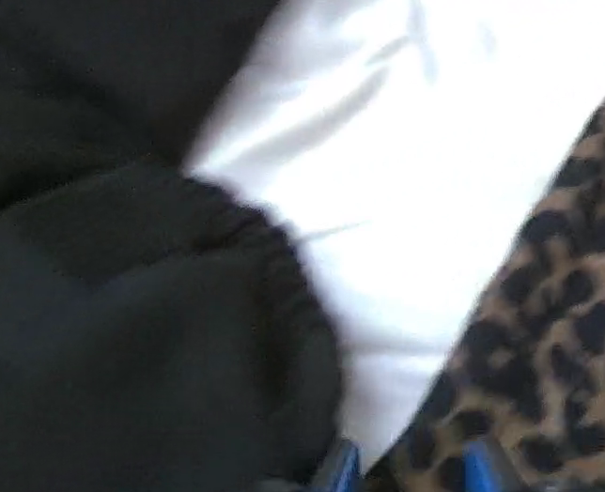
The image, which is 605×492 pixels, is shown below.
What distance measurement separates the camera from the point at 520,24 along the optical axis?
0.292 metres

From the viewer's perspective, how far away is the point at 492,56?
28.1cm

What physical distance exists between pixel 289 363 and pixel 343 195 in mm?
92

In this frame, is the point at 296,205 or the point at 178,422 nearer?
the point at 178,422

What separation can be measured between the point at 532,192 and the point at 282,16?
0.121 metres

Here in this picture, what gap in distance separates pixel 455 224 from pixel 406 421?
74mm

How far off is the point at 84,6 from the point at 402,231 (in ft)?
0.465

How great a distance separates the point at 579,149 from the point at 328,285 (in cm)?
10.1

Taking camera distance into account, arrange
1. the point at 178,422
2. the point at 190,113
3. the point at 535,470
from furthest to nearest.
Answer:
the point at 190,113, the point at 535,470, the point at 178,422

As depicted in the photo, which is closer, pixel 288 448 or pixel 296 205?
pixel 288 448

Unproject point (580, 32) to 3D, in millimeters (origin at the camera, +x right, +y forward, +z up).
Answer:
(123, 287, 99)

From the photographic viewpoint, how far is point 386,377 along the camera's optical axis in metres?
0.205

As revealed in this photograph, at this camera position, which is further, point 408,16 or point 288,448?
point 408,16

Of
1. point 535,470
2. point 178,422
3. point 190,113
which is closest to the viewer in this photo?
point 178,422

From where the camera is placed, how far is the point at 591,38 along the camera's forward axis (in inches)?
11.19

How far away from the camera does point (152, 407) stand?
5.65 inches

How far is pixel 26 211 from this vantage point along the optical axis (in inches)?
6.08

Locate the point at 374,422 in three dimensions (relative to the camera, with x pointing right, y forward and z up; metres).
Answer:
(0.020, 0.197, -0.051)

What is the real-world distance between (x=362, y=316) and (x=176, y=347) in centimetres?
8.3

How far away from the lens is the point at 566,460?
186mm

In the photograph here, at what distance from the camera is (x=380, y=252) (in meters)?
0.232

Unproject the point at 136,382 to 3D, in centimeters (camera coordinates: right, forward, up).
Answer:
(-3.6, 14.4, -2.8)

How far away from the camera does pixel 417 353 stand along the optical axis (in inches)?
8.22
